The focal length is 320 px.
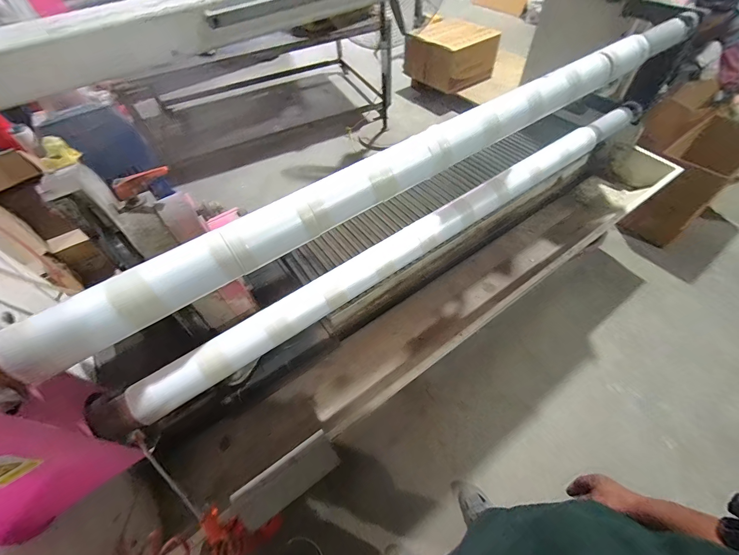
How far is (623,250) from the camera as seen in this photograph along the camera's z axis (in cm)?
182.2

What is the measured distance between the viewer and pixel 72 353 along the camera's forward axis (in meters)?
0.447

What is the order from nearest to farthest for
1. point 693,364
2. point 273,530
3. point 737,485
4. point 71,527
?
point 71,527 → point 273,530 → point 737,485 → point 693,364

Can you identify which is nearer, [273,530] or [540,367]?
[273,530]

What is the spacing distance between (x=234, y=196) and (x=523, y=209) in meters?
1.770

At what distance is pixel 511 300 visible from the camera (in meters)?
1.114

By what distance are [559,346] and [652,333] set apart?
51.9cm

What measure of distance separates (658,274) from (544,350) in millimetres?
931

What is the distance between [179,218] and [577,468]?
5.193 feet

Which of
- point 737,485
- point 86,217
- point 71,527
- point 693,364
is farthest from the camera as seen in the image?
point 693,364

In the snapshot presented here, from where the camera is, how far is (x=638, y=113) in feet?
4.094

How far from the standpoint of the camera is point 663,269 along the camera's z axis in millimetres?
1796

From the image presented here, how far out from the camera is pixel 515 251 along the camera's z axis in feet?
4.688

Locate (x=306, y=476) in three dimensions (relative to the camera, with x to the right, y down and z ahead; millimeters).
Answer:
(-165, 525, 837)

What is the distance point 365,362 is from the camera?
112.6 cm

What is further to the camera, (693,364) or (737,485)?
(693,364)

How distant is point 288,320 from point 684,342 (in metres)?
1.956

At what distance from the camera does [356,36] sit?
213.2 centimetres

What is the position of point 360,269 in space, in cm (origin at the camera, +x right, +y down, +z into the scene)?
(-2.2, -1.9, 79.6)

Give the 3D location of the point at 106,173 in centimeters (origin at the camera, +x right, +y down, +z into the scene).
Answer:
(-59.4, -23.5, 71.6)

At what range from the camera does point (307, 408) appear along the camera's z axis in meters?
1.081

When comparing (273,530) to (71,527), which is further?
(273,530)

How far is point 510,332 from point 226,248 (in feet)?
4.565
